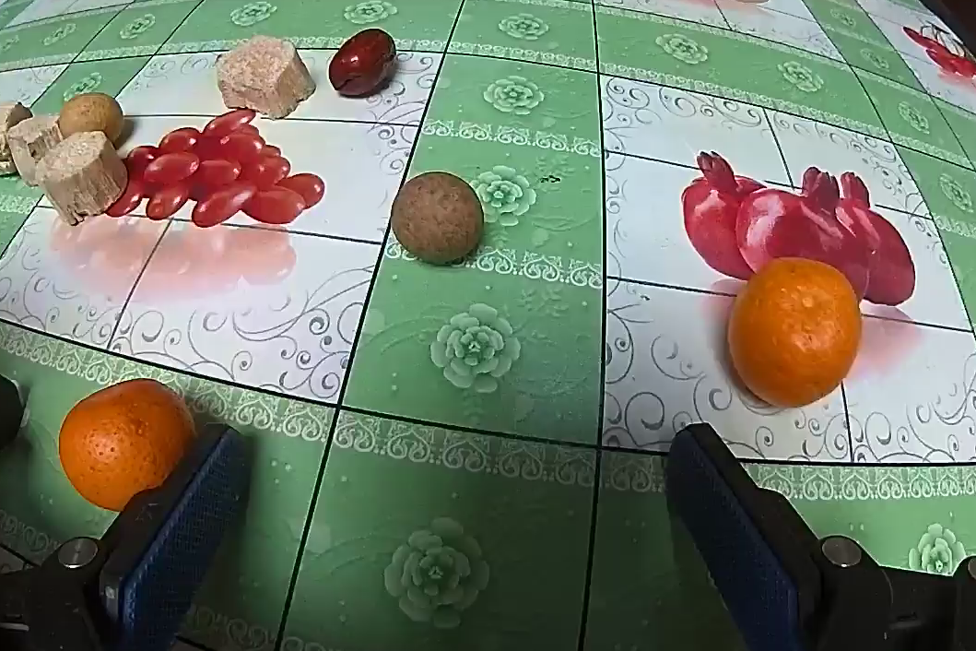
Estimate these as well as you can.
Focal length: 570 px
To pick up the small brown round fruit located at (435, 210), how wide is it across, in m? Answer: About 0.023 meters across.
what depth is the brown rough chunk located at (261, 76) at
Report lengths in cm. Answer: About 17.7 centimeters from the camera.
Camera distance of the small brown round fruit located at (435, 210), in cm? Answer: I'd estimate 13.5 centimeters.
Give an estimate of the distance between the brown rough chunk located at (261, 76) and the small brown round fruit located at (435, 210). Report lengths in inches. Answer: Around 3.6 inches.
